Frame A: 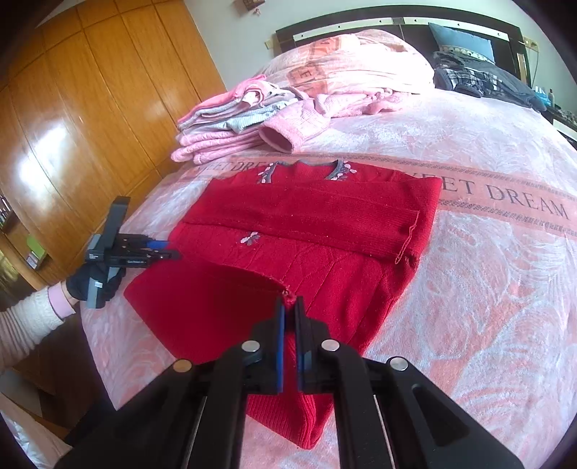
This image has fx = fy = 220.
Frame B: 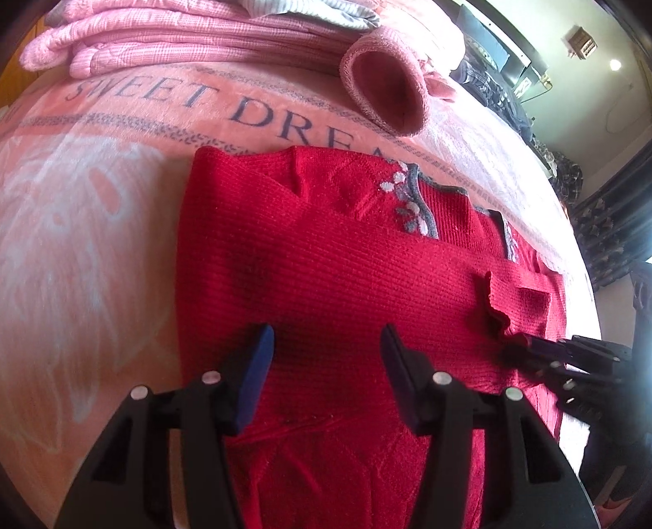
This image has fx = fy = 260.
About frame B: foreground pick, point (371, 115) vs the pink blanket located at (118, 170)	The pink blanket located at (118, 170).
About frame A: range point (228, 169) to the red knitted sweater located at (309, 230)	15.6 in.
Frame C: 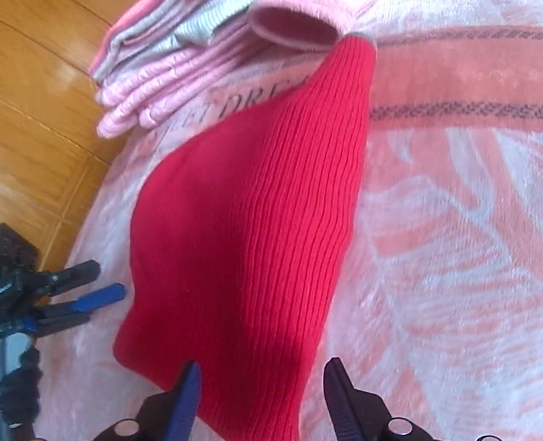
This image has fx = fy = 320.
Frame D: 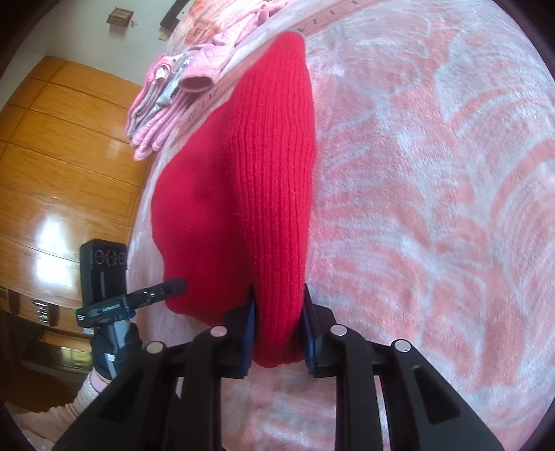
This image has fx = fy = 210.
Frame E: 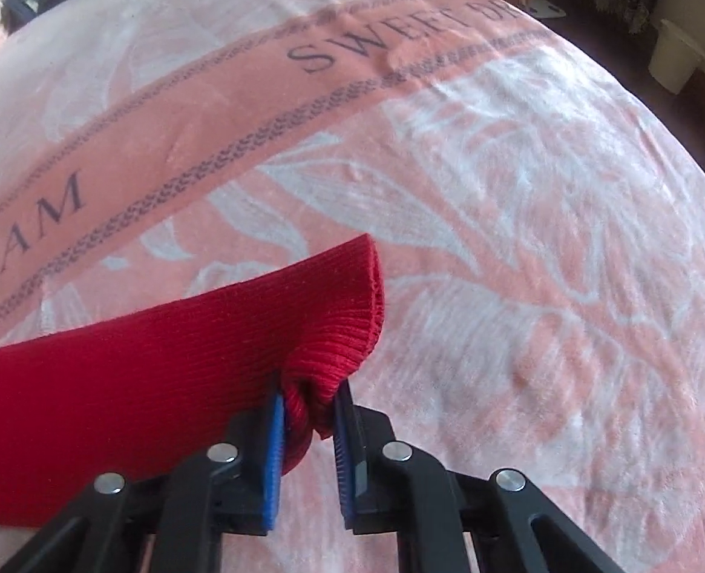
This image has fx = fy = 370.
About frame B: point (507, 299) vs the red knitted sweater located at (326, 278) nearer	The red knitted sweater located at (326, 278).
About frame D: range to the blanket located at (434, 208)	3.8 in.
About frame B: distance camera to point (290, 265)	4.7 in.
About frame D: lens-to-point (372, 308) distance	4.4 in.
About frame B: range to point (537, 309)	7.3 in.
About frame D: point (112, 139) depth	54.9 in.
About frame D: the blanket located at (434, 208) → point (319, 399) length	5.6 in.
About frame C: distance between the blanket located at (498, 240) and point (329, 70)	5.8 in.
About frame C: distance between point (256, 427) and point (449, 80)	10.5 in.
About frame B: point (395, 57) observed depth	6.6 in.
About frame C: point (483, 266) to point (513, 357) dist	1.9 in.
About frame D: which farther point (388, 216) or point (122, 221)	Point (122, 221).
